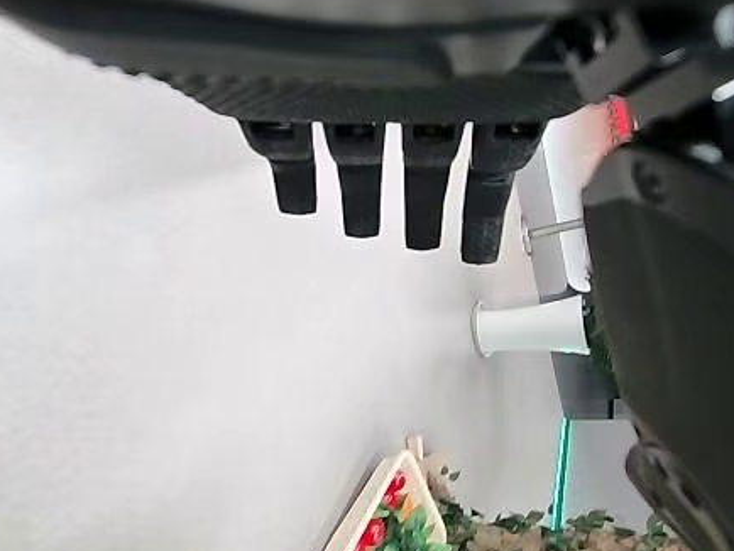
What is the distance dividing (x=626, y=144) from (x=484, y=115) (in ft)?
0.071

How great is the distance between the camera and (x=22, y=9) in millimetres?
51

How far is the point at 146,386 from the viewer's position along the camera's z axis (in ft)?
2.460

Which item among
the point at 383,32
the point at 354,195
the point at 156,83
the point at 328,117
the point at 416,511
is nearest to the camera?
the point at 383,32

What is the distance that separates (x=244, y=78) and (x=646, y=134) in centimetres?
5.3

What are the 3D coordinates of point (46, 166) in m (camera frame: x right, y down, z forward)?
(-0.407, -0.139, 0.667)

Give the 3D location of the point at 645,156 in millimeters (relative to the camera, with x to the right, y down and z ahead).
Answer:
(37, -16, 67)

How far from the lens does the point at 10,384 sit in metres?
0.595

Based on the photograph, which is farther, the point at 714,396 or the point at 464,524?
the point at 464,524

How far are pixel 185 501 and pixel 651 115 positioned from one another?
85.4 centimetres

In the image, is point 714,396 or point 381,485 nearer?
point 714,396

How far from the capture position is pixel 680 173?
63mm

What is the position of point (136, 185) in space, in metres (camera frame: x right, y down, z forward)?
(-0.346, -0.137, 0.784)

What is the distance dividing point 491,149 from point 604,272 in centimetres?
5.0

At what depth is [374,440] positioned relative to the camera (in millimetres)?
1273

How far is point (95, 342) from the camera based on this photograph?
2.274 ft

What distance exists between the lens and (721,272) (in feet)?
0.209

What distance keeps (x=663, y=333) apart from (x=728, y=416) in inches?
0.56

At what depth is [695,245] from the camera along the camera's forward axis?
0.065 meters

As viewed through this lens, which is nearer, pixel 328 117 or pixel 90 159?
pixel 328 117

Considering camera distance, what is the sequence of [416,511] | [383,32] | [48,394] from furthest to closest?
[416,511]
[48,394]
[383,32]

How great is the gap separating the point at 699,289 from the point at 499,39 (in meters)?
0.043

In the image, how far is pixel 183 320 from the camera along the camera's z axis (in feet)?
2.703
